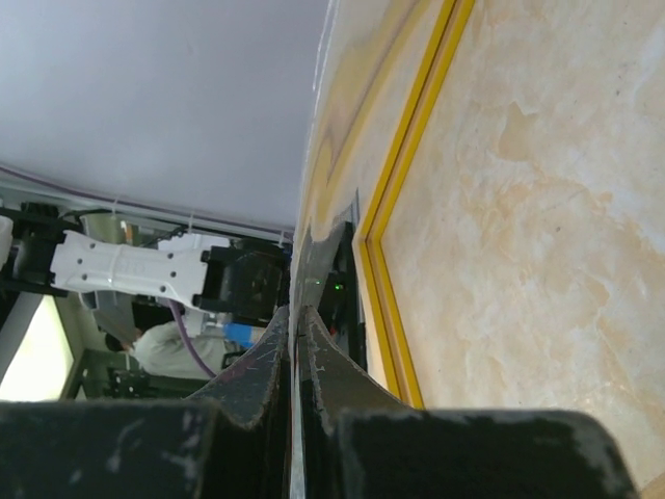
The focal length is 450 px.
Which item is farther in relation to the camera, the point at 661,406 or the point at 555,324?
the point at 555,324

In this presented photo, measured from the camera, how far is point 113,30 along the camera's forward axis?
574 mm

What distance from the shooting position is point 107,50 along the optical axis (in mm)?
593

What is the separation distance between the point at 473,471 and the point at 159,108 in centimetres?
72.5

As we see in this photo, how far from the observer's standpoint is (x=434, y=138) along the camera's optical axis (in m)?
0.348

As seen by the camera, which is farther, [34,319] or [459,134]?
[34,319]

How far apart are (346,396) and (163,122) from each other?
69.5 cm

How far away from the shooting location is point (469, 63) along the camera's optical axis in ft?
1.022

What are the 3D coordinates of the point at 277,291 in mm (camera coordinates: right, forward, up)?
(-57, 460, -43)

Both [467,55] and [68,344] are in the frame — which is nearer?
[467,55]

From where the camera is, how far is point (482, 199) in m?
0.265

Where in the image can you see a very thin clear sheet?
(312, 177)

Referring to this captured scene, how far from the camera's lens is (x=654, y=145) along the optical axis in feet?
0.523

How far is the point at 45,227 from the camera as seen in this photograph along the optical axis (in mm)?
495

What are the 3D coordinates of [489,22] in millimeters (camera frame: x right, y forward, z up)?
(100, 291, 145)

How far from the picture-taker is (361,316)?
45.2 cm

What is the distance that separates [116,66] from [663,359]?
683 millimetres

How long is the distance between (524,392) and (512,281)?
5.3cm
